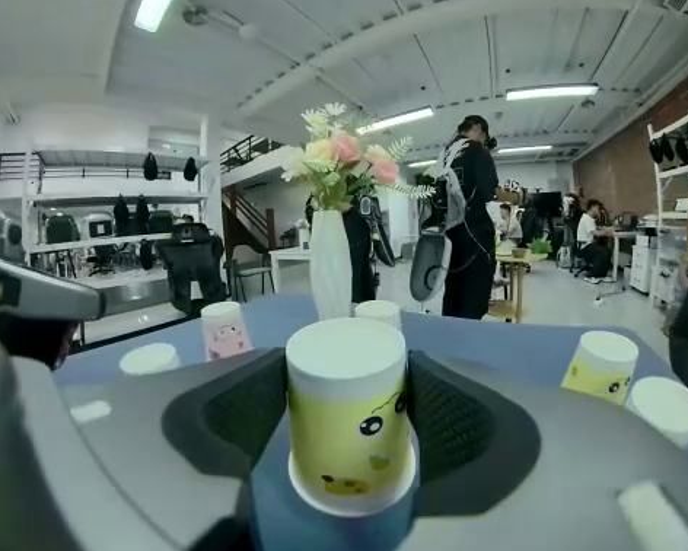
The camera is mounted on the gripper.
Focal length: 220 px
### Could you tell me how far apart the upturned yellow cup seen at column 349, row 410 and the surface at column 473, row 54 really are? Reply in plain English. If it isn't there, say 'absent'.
Approximately 3.23 meters.

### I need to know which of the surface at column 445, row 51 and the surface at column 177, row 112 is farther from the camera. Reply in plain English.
The surface at column 177, row 112 is the farther one.

